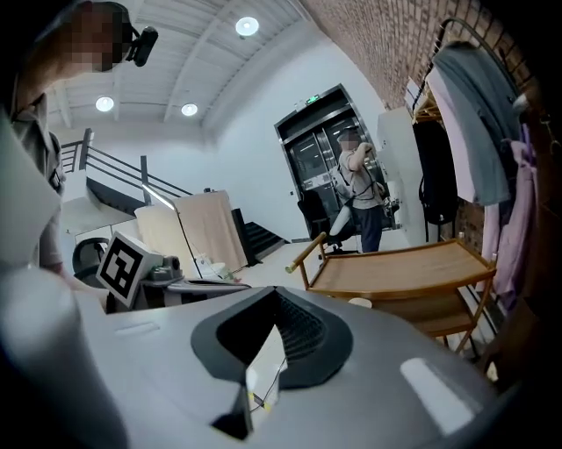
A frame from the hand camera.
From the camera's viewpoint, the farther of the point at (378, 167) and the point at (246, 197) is the point at (246, 197).
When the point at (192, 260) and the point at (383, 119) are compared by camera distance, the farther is the point at (192, 260).
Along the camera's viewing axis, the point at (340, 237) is 1.60 m out.
